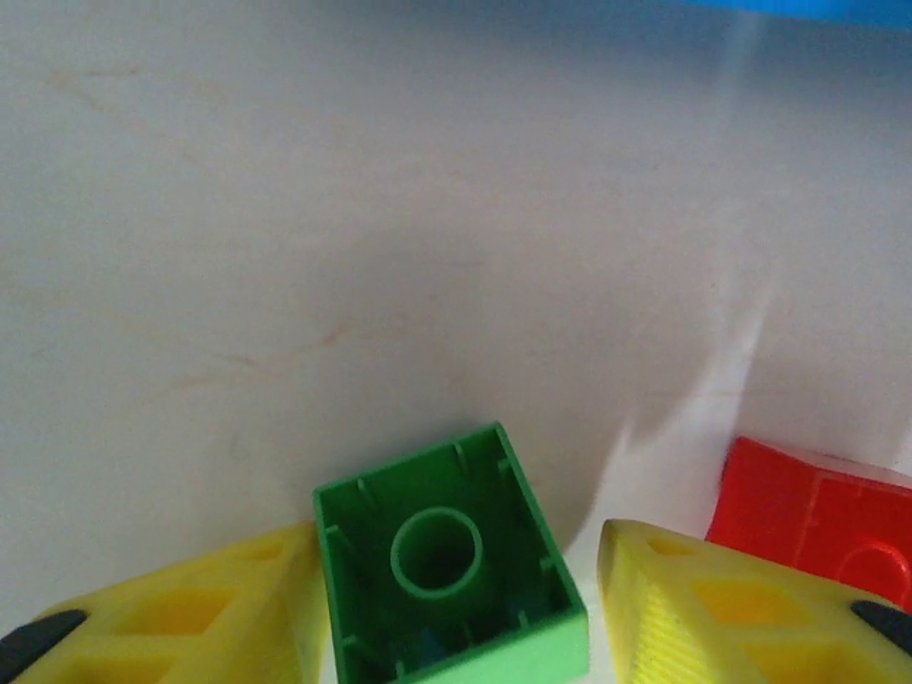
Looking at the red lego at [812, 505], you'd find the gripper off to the left in this shot.
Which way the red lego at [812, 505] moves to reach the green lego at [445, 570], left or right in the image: left.
